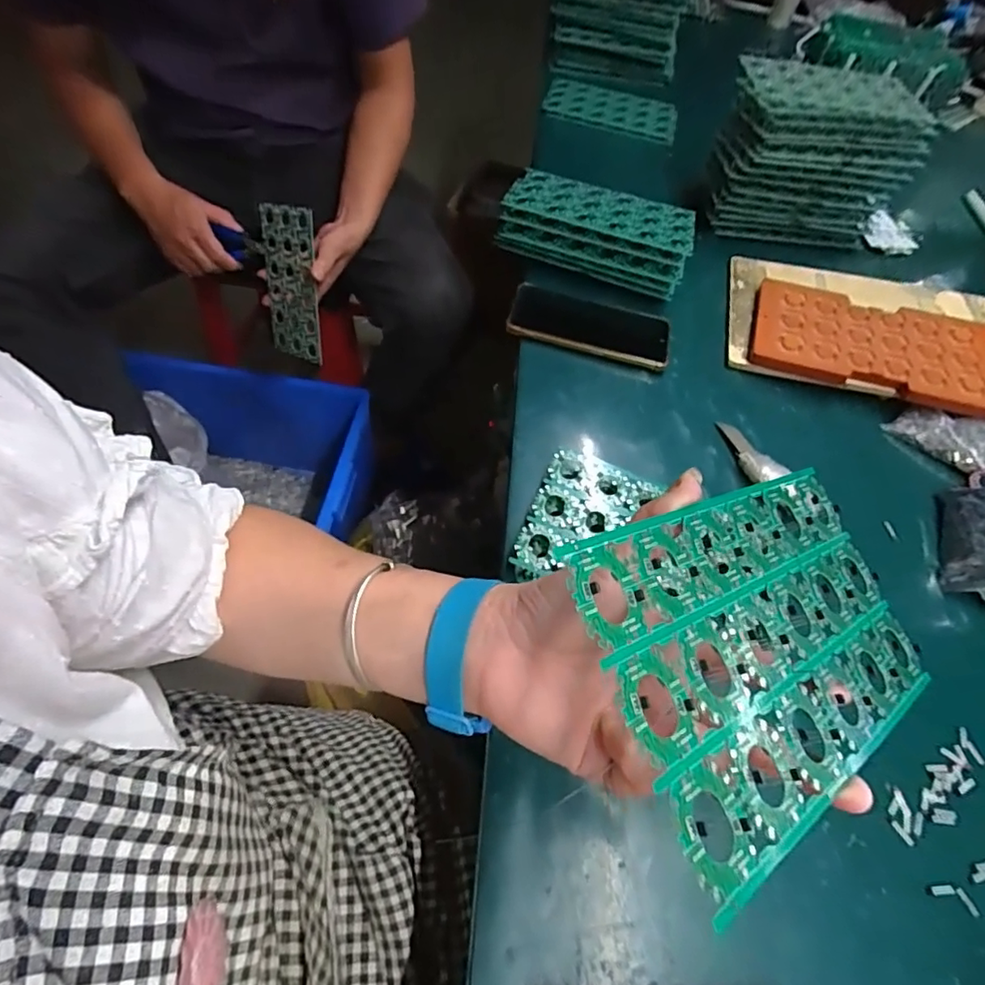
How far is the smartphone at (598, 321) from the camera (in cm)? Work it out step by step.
Edge pixels: (510, 306), (668, 349)
Physical size parallel to the image plane ≈ 17.2 cm
Size in pixels = sqrt((668 - 510)^2 + (349 - 306)^2) = 164 px
Focal length ≈ 560 px
Depth = focal length * physical size / size in pixels = 560 * 17.2 / 164 = 58.7 cm
